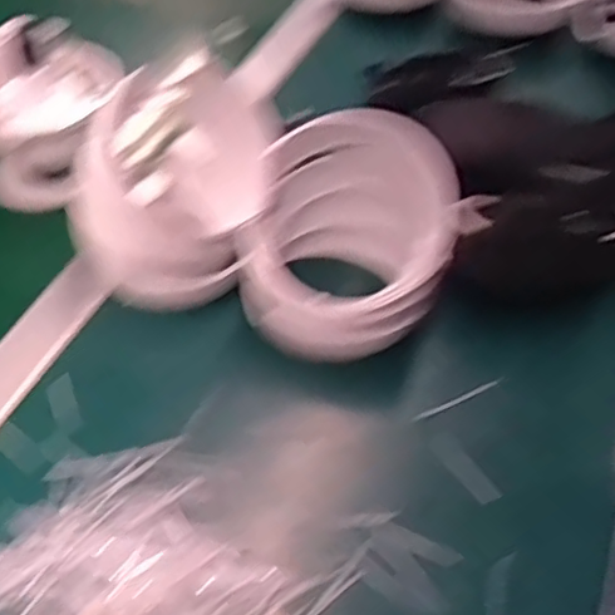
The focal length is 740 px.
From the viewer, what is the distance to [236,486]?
421mm

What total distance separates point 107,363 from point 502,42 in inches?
19.87

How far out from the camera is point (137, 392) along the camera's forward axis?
19.74 inches

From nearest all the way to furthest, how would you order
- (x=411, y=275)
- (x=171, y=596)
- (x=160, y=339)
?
1. (x=171, y=596)
2. (x=411, y=275)
3. (x=160, y=339)

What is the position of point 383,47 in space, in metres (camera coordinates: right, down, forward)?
(0.066, -0.257, 0.845)

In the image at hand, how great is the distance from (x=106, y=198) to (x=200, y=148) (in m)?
0.094

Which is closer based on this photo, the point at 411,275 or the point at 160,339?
the point at 411,275

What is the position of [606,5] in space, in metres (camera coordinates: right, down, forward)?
(0.266, -0.273, 0.831)

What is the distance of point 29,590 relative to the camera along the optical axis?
1.157ft

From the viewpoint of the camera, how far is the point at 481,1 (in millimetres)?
800

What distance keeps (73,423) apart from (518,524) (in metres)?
0.262

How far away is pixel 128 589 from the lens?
35.9cm

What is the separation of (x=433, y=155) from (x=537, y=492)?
0.206m

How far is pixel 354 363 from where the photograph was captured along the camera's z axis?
0.512m

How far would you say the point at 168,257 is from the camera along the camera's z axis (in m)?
0.481

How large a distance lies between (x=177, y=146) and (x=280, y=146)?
9.3 centimetres

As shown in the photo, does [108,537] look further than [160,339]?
No

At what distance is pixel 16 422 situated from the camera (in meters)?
0.431

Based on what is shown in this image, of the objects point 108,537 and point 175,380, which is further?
point 175,380

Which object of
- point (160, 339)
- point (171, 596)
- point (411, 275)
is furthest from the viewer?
point (160, 339)

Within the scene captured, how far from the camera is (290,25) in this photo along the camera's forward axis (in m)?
0.852

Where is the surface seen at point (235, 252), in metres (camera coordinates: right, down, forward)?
(-0.048, -0.032, 0.476)

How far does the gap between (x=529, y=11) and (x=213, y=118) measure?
0.386m
